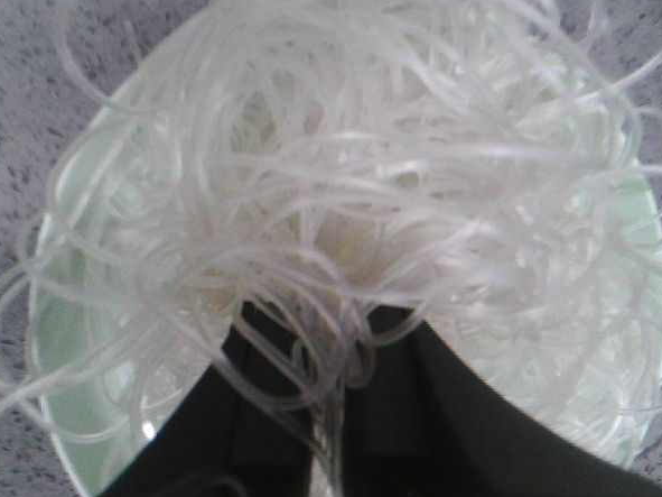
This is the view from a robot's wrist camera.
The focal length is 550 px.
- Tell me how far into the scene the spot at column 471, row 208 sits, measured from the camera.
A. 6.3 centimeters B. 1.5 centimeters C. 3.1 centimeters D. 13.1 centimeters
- D
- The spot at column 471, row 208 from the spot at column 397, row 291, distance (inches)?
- 1.2 inches
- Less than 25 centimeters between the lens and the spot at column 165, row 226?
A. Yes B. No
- A
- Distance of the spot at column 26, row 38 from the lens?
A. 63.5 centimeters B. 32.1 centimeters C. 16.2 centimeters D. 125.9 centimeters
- C
